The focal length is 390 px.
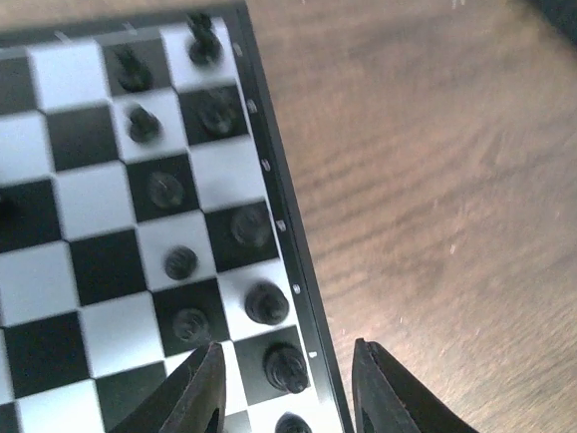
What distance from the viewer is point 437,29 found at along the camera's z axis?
24.5 cm

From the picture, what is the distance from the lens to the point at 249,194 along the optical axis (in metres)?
0.195

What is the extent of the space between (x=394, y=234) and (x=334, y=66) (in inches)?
4.10

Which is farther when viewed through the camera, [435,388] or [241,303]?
[435,388]

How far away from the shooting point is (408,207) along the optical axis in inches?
8.82

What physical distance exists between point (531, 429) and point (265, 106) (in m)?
0.232

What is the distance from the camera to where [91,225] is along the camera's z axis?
0.181 meters

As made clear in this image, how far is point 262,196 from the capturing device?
19.5 centimetres

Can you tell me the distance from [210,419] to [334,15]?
0.229 meters

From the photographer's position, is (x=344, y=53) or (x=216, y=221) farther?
(x=344, y=53)

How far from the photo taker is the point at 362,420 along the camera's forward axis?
0.086 m

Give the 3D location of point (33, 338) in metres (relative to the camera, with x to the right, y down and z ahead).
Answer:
(-0.113, 0.054, 0.170)

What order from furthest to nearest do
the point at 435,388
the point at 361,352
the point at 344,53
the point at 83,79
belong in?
the point at 344,53
the point at 435,388
the point at 83,79
the point at 361,352

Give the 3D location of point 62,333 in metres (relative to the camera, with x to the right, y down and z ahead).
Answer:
(-0.101, 0.052, 0.172)

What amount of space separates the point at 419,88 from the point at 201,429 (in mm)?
223

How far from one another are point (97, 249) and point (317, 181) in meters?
0.117

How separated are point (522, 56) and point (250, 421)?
0.270 meters

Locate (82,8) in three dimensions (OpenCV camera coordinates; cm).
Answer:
(-11.3, -11.3, 21.3)

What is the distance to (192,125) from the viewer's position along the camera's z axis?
0.195 metres

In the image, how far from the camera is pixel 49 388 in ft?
0.551

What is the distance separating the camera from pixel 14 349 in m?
0.168

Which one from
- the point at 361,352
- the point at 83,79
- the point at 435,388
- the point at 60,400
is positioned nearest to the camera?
the point at 361,352
